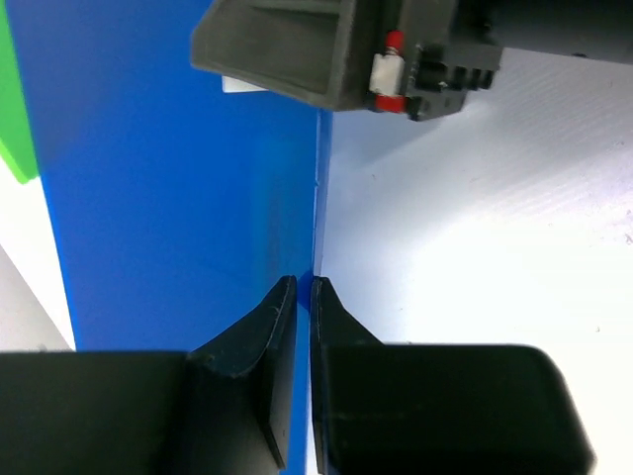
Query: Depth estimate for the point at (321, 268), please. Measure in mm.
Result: 223 millimetres
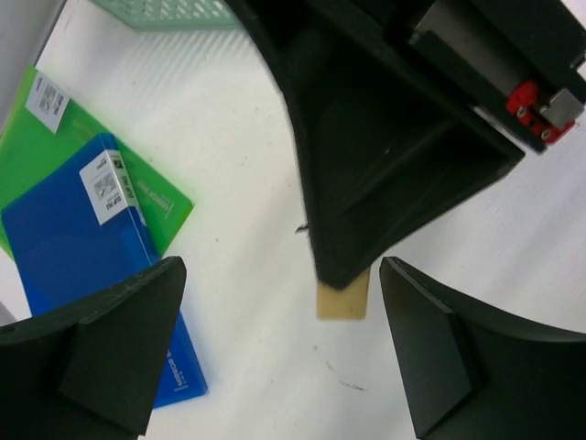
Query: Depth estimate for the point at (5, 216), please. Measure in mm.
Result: 494 millimetres
